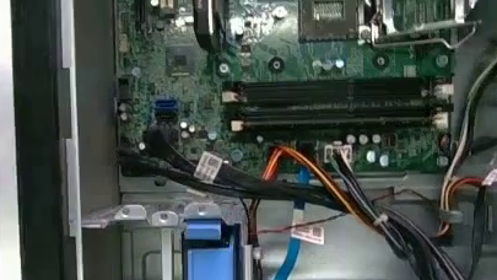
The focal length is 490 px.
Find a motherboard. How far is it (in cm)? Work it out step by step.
Location: (284, 14)
Endpoints: (117, 31), (455, 31)
Apparent size = 455 - 117 = 338 px
Actual size ≈ 25.6 cm
Distance from the camera = focal length * actual size / apparent size = 490 * 25.6 / 338 = 37.1 cm
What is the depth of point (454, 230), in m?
0.357
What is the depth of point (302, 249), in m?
0.389
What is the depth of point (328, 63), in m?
0.370
